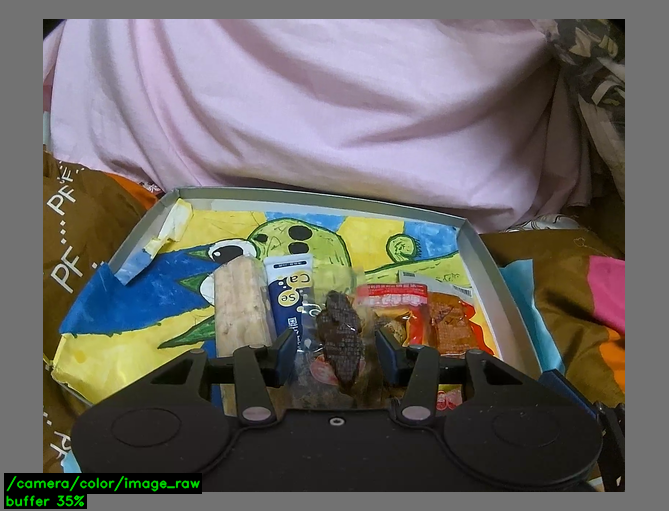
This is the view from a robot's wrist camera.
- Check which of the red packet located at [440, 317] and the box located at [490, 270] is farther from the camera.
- Of the red packet located at [440, 317] and the box located at [490, 270], the more remote from the camera is the box.
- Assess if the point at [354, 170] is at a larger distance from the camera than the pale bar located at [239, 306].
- Yep
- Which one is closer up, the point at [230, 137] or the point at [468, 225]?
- Of the two, the point at [230, 137] and the point at [468, 225], the one nearest the camera is the point at [230, 137].
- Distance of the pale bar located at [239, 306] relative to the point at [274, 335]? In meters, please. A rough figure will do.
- The point at [274, 335] and the pale bar located at [239, 306] sit about 0.03 m from each other.
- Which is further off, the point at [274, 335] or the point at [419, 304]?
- Seen from the camera, of the point at [274, 335] and the point at [419, 304] the further one is the point at [419, 304].
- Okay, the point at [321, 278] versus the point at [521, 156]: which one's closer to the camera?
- In the depth comparison of the point at [321, 278] and the point at [521, 156], the closer one is the point at [321, 278].
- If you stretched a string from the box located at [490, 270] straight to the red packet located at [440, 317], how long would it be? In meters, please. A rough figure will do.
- The actual distance between the box located at [490, 270] and the red packet located at [440, 317] is close to 0.09 m.
